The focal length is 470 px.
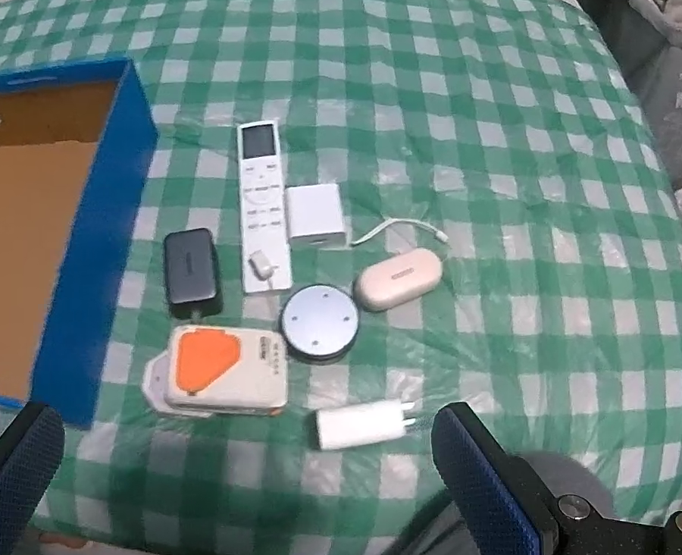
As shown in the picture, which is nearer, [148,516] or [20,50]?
[148,516]

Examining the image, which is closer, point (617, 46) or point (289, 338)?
point (289, 338)

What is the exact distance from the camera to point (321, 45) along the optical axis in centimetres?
50.4

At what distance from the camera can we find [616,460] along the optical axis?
0.338m

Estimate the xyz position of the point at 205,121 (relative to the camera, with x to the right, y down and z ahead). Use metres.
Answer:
(-0.135, -0.162, 0.450)

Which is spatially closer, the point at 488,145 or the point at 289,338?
the point at 289,338

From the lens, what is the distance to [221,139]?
443mm

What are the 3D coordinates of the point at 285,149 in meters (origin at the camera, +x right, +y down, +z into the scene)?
(-0.051, -0.123, 0.439)

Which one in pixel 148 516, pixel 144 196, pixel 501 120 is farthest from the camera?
pixel 501 120

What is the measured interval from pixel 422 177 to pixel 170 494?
0.353 m

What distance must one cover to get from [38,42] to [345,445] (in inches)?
25.41

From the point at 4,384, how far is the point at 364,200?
0.365m

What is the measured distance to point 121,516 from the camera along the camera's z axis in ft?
1.006

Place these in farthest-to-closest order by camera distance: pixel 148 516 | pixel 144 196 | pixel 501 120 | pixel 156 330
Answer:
pixel 501 120
pixel 144 196
pixel 156 330
pixel 148 516

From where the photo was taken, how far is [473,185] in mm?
437

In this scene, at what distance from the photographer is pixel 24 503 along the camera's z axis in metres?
0.075

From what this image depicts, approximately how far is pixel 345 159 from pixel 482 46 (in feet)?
0.884

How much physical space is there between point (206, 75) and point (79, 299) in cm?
30.9

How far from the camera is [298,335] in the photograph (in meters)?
0.348

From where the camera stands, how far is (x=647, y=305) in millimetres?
396

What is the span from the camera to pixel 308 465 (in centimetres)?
33.1

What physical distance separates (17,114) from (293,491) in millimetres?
457

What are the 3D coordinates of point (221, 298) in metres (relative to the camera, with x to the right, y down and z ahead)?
(-0.097, 0.017, 0.373)
